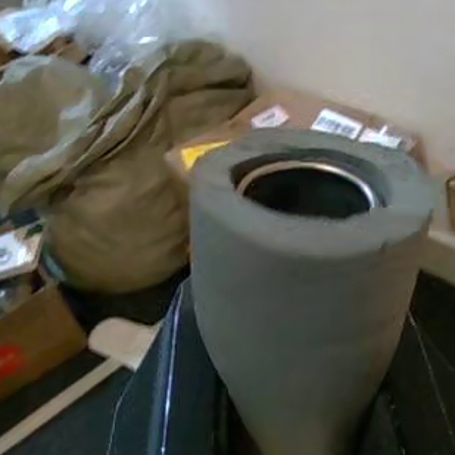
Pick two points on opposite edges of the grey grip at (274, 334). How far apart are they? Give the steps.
Physical size ~ 2.3 cm
Edges: (198, 316), (388, 362)
Apparent size = sqrt((388 - 198)**2 + (362 - 316)**2) = 195 px
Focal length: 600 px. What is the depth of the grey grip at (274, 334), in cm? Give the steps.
Depth = focal length * physical size / apparent size = 600 * 2.3 / 195 = 7.1 cm
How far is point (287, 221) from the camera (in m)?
0.061
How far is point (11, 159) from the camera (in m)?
1.150
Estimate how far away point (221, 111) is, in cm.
118.9
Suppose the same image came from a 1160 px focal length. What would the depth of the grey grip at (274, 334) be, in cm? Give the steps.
Depth = focal length * physical size / apparent size = 1160 * 2.3 / 195 = 13.7 cm
